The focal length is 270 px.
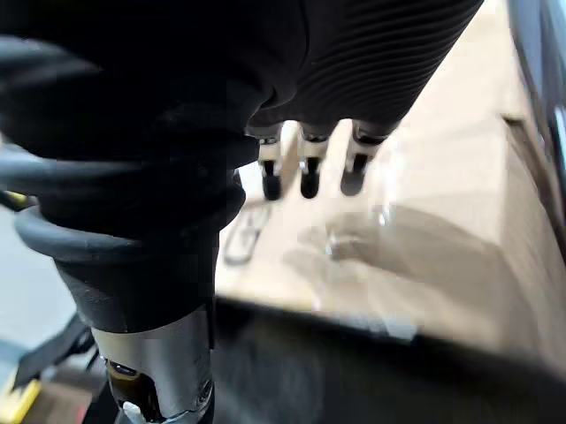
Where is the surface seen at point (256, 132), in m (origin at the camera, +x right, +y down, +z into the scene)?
(-0.009, -0.038, 0.112)

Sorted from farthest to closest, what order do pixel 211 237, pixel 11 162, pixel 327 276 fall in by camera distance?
pixel 327 276 → pixel 211 237 → pixel 11 162

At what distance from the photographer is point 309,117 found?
100mm

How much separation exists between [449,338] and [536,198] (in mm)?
82

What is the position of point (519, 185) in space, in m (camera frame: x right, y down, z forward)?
(0.117, -0.018, 0.128)

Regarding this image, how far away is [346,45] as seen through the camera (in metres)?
0.064

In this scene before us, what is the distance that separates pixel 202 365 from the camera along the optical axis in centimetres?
8.4

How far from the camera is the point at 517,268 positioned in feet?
0.372

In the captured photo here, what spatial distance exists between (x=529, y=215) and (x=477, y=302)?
0.052 m

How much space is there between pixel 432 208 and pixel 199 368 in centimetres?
13.3

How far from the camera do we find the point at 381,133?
4.50 inches

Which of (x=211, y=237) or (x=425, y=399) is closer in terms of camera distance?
(x=211, y=237)

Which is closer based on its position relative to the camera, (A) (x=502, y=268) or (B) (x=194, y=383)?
(B) (x=194, y=383)

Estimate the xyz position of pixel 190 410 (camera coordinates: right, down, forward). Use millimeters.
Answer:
(-28, 61, 86)

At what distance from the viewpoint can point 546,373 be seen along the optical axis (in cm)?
9.8

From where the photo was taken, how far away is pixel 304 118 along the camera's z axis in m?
0.100

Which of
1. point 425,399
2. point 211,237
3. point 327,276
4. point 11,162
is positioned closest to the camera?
point 11,162

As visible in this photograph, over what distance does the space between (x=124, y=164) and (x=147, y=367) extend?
5.7cm

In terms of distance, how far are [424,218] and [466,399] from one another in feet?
0.267

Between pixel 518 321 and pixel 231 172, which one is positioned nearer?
pixel 231 172

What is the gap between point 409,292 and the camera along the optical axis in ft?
0.422

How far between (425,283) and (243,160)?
0.109m

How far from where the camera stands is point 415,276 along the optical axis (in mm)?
131
